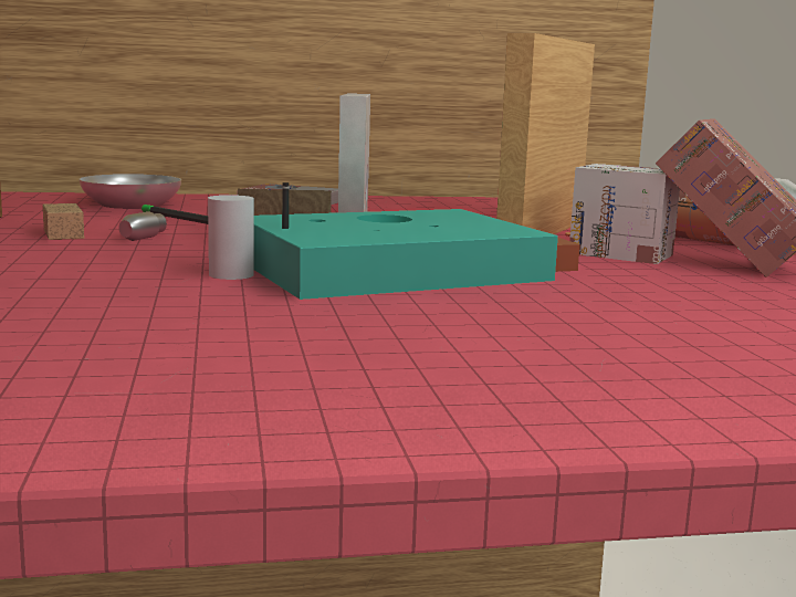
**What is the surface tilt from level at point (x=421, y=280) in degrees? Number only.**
90

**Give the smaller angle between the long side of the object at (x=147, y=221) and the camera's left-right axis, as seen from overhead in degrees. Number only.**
64

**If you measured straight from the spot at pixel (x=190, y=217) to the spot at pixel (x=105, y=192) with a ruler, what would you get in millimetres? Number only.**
109

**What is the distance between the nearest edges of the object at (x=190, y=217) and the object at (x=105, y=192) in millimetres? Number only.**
13

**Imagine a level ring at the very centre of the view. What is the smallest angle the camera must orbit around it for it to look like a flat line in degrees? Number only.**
13

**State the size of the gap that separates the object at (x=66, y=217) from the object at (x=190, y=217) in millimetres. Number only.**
98

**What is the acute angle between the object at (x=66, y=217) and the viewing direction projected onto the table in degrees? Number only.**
25

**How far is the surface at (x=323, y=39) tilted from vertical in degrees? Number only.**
0

